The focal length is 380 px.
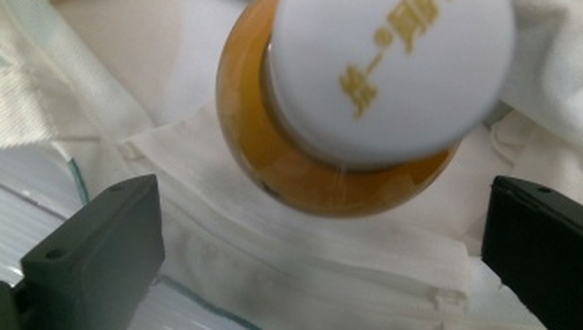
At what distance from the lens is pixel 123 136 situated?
15.7 centimetres

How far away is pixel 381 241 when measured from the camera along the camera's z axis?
15.8 cm

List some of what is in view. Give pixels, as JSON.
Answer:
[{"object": "orange bottle", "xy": [338, 134]}]

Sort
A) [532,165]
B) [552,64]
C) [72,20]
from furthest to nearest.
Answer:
[72,20] → [532,165] → [552,64]

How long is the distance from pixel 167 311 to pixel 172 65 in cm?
13.7

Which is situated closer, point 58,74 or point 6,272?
point 58,74

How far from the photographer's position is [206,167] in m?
0.17

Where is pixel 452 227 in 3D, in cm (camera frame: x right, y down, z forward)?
(8.9, 3.5, 21.1)

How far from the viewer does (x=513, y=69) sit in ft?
0.45

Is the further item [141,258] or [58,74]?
[58,74]

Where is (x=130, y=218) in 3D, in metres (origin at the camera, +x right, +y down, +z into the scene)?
(-0.033, 0.011, 0.078)

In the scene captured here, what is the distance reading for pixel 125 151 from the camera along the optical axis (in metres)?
0.15

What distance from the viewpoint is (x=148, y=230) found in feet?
0.28

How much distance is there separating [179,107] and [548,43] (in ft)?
0.55

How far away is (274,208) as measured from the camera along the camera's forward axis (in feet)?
0.55

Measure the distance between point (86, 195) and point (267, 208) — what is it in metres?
0.07

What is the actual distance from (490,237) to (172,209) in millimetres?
106

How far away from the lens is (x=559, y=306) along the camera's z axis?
7.7 cm
